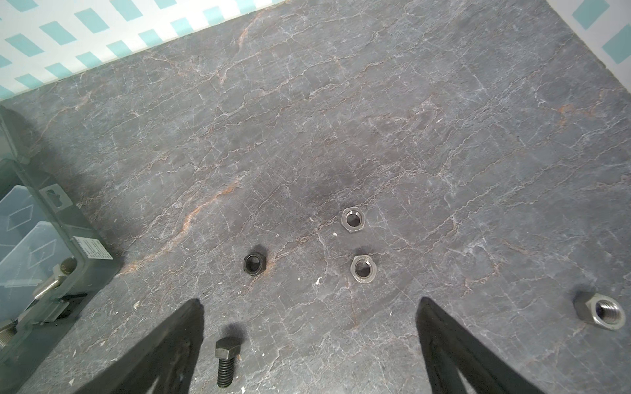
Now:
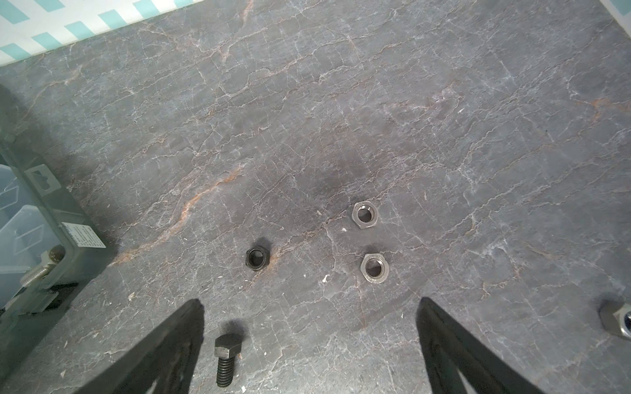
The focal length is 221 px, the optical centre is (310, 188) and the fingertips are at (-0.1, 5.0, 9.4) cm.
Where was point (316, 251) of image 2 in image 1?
[309, 255]
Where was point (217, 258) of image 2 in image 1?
[217, 265]
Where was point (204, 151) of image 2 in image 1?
[204, 166]
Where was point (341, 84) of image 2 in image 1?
[329, 101]
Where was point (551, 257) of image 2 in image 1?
[528, 252]
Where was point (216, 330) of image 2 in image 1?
[217, 333]
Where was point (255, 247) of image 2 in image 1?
[252, 253]
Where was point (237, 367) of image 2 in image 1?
[236, 369]
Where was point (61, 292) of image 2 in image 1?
[71, 302]
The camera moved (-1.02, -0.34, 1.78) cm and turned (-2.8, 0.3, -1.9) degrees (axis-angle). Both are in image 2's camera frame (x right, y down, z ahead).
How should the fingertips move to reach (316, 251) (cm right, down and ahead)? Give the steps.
In image 1: (309, 255)
Lens distortion: small
Corrected for the turn = (309, 255) rotated by (2.8, -0.3, 1.9) degrees = (306, 243)
Disparity in x = 306 - 316 = -10 px
Pixels from centre = 306 - 310 = -4 px
Depth = (focal length * move right - pixels from centre * move ahead) / disparity = (221 * (-1.02) - (-4) * 1.78) / (-10) = (-225.42 - (-7.12)) / (-10) = -218.3 / (-10) = 21.8 cm
Right of the camera: about 0.6 cm
Down from the camera: about 5.8 cm
Offset = (right, down, depth) - fingertips = (0.6, 5.8, 21.8) - (-0.1, 5.0, 9.4) = (0.7, 0.8, 12.4) cm
Between the fingers? no
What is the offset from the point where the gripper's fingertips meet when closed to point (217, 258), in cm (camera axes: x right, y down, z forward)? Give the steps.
In image 1: (217, 265)
Lens distortion: small
Corrected for the turn = (217, 265) rotated by (2.8, -0.3, 1.9) degrees = (215, 250)
Disparity in y = 250 - 258 = -8 px, too small to triangulate
Depth by eye: about 22.8 cm
Right of the camera: about -9.6 cm
Down from the camera: about 6.8 cm
Offset = (right, down, depth) - fingertips = (-9.6, 6.8, 22.8) - (-0.1, 5.0, 9.4) = (-9.5, 1.8, 13.4) cm
Between the fingers? no
